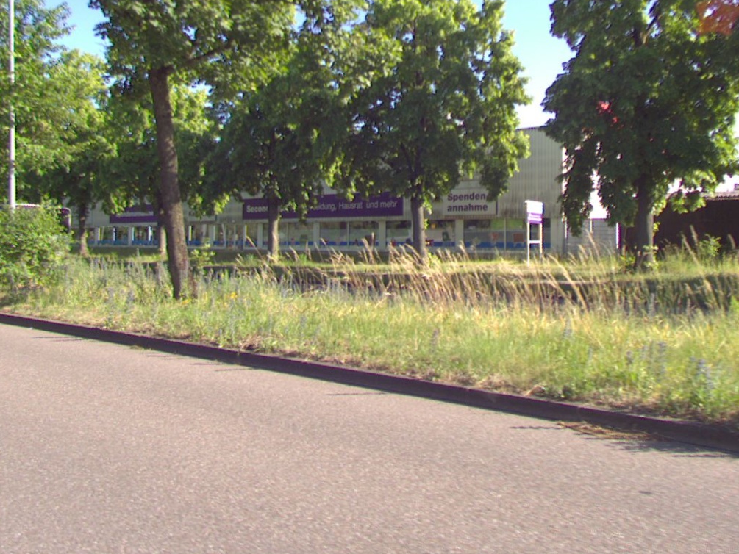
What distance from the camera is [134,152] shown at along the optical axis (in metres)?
42.8

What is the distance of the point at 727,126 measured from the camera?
83.9 feet

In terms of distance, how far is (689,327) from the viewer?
7.80m

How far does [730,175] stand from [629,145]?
234 inches

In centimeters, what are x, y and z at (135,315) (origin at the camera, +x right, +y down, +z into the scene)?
(-341, 54, 1074)

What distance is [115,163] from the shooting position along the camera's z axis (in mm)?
41604

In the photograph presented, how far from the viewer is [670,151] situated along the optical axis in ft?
78.3

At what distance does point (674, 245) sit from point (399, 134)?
46.6 feet

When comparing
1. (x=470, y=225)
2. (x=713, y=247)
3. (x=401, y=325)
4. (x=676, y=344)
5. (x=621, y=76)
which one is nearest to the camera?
(x=676, y=344)

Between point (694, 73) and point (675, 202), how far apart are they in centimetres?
575

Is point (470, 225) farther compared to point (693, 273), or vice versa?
point (470, 225)

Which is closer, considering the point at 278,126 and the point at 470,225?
the point at 278,126

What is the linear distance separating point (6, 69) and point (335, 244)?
30065mm

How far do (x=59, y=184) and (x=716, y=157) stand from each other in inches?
1585

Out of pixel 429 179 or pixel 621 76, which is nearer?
pixel 621 76

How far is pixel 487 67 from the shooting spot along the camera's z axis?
1252 inches

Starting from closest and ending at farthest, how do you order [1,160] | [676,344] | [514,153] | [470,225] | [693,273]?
[676,344]
[1,160]
[693,273]
[514,153]
[470,225]

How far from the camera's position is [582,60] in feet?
78.4

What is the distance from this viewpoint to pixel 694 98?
77.9ft

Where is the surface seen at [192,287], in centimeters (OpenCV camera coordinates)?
(-306, 17, 1270)

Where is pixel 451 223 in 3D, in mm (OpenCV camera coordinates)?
(4746, -3032, 42268)

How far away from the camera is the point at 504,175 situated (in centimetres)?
3030

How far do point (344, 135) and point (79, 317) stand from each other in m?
21.1
